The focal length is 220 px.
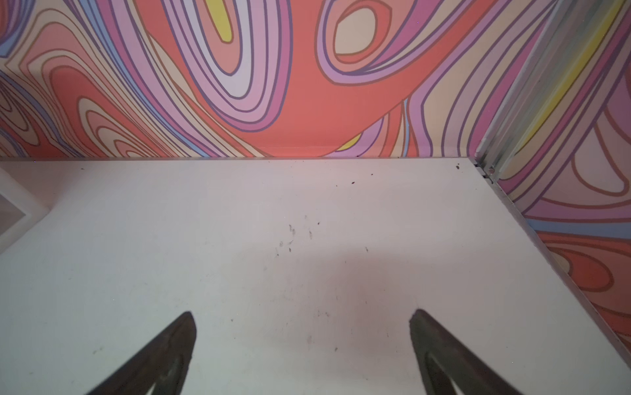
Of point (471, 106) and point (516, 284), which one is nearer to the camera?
point (516, 284)

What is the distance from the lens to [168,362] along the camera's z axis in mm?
77

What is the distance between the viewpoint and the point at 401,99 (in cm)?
37.4

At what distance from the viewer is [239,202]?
34.7 cm

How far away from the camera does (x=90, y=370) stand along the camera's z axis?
0.670ft

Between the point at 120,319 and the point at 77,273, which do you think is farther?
the point at 77,273

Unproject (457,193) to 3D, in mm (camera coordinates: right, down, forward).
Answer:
(234, -5, 339)

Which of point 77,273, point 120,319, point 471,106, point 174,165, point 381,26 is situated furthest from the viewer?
point 174,165

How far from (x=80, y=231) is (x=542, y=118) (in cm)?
68.5

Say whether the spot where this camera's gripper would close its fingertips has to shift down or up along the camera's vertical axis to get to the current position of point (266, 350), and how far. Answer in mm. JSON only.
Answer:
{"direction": "down", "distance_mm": 84}

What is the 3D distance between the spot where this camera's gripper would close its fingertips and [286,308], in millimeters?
153

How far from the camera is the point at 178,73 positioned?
0.38 m

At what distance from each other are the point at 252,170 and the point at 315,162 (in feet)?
0.38

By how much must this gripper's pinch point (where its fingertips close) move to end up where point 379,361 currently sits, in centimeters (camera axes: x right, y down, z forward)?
(6.7, 8.7, 10.4)

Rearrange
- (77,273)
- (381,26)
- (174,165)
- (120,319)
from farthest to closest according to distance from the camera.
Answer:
(174,165)
(381,26)
(77,273)
(120,319)

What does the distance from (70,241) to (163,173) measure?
15.4cm

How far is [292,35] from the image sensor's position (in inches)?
13.05

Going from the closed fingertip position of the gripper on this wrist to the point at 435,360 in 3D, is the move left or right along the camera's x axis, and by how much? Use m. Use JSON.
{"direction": "right", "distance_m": 0.046}

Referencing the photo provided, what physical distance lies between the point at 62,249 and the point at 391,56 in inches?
20.94

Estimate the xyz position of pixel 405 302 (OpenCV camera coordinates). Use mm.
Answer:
(107, 103, 234)

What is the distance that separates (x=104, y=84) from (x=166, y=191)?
226mm

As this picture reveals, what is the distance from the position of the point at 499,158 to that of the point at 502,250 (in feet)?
0.67

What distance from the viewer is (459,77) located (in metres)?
0.35

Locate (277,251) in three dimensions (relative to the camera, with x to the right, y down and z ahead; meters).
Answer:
(-0.035, 0.065, 0.284)

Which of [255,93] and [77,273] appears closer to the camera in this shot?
[77,273]

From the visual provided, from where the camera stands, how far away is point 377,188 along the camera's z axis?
35.5 cm

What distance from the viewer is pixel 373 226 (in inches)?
11.92
